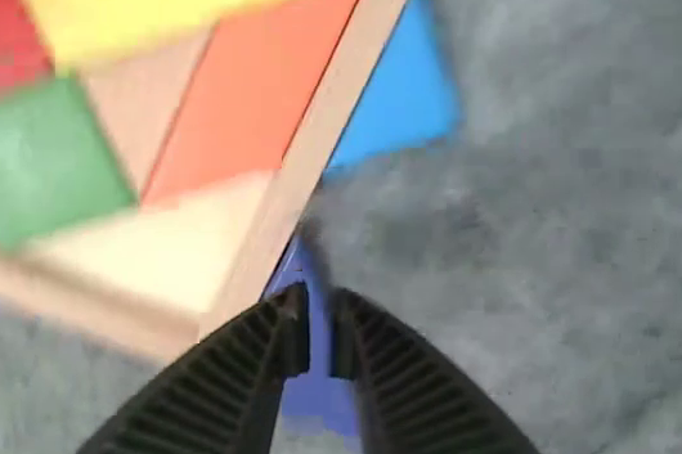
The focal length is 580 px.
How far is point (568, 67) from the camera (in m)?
0.142
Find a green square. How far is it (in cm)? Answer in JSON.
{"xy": [32, 154], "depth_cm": 13.5}
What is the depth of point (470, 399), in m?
0.093
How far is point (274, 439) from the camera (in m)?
0.169
